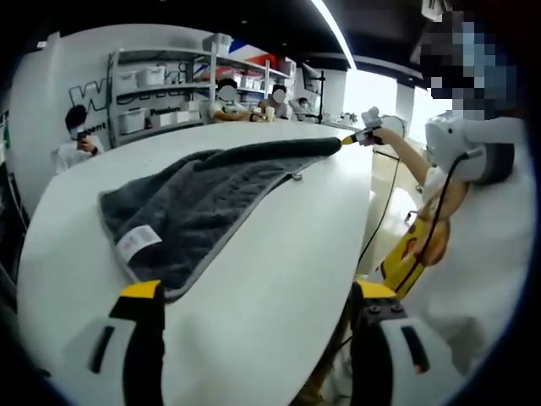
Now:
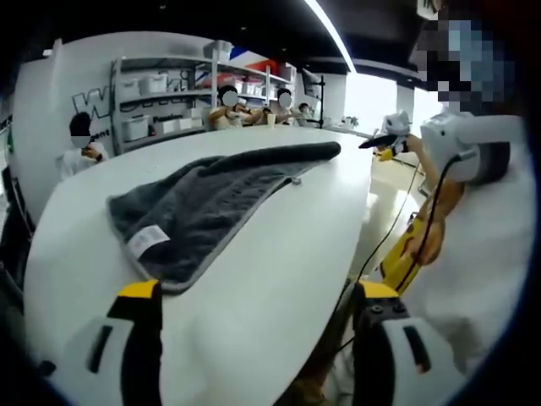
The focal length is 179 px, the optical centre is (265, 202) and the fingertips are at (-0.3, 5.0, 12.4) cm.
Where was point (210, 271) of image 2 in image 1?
[206, 274]
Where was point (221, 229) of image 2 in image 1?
[217, 229]
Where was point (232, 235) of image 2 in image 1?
[230, 235]
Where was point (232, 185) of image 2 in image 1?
[229, 180]
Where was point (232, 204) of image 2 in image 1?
[229, 201]
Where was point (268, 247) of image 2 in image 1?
[268, 248]
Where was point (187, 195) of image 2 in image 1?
[181, 190]
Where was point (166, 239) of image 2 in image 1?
[158, 241]
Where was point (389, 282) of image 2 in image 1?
[389, 282]
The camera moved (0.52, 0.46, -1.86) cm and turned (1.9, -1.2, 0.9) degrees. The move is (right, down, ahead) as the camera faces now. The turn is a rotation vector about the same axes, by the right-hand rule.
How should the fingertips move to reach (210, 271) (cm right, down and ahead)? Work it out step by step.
Match in image 1: (206, 274)
Lens distortion: too large to triangulate
Depth by eye ≈ 18.4 cm
Right of the camera ≈ -6.3 cm
Down from the camera ≈ 7.7 cm
Offset = (right, down, depth) − fingertips = (-6.3, 7.7, 18.4) − (-0.3, 5.0, 12.4) = (-6.0, 2.7, 6.0) cm
Would the fingertips close on that exact spot? no
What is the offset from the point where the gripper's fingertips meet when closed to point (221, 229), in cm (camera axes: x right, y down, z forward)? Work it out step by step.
Match in image 1: (217, 229)
Lens distortion: small
Without the rotation = (217, 229) rotated by (-1.9, 1.2, -0.9) degrees = (221, 236)
Shift in y = 236 − 229 = 7 px, too small to triangulate
Depth by eye ≈ 23.6 cm
Right of the camera ≈ -6.1 cm
Down from the camera ≈ 3.7 cm
Offset = (right, down, depth) − fingertips = (-6.1, 3.7, 23.6) − (-0.3, 5.0, 12.4) = (-5.8, -1.3, 11.2) cm
Would the fingertips close on that exact spot? no
